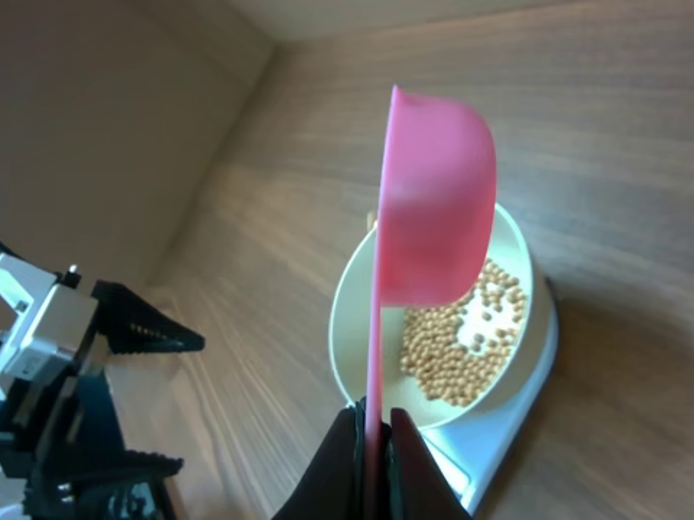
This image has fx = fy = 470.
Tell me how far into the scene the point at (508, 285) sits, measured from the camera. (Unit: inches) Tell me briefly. The point at (508, 285) is at a depth of 13.0 inches.
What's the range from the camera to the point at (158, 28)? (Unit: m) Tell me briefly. The point at (158, 28) has a depth from the camera of 0.886 meters.
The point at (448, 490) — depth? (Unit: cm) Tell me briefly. From the viewpoint of this photo, the point at (448, 490) is 6.2 centimeters away.
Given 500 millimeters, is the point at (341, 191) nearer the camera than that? no
